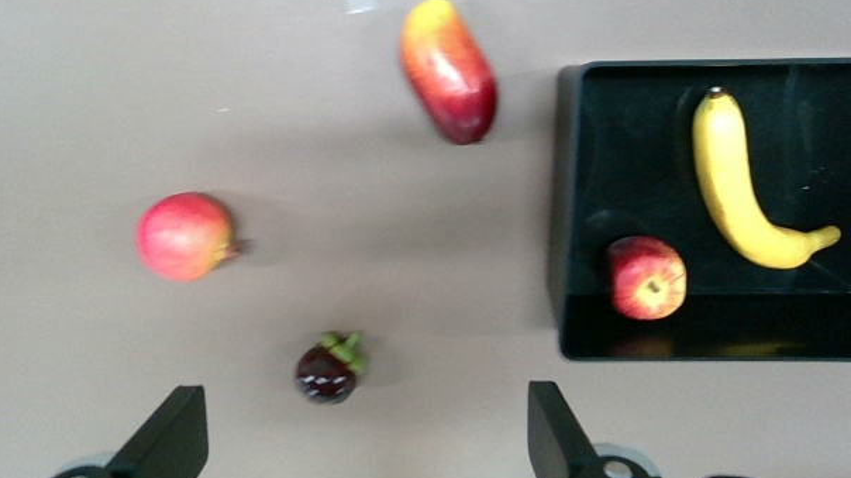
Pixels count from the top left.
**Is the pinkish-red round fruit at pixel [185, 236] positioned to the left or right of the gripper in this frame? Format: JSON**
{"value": "left"}

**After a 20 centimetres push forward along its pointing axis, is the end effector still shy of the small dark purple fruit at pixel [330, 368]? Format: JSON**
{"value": true}

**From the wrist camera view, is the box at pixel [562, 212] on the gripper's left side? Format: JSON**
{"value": false}

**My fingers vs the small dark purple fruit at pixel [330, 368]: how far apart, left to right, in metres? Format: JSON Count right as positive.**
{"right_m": -0.061}

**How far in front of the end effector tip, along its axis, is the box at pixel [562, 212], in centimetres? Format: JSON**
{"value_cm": 29.3}

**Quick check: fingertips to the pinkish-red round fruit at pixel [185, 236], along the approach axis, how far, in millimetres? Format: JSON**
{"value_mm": 308}

